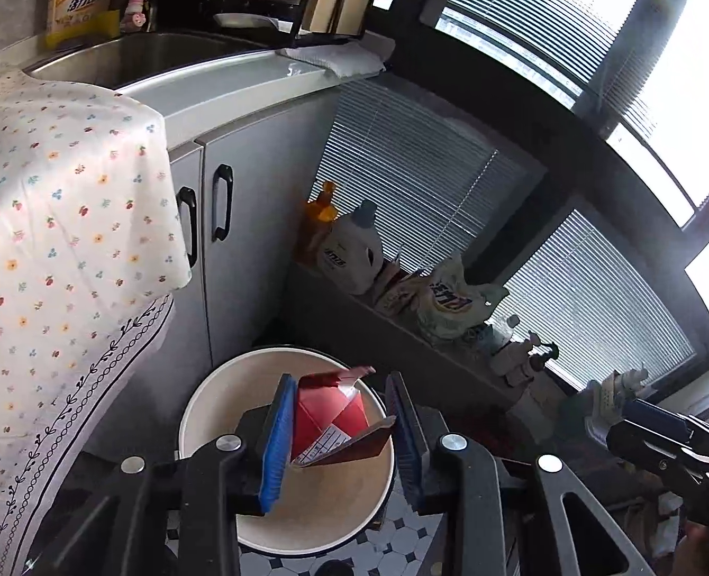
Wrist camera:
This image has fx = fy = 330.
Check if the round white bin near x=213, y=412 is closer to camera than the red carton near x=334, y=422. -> No.
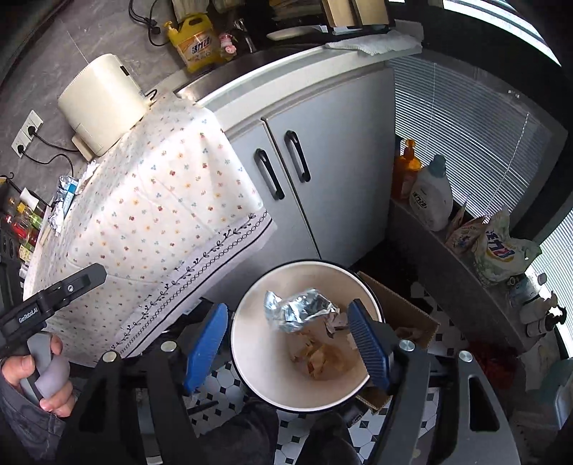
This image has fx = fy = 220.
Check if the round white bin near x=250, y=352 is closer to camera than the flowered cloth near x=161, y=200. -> No.
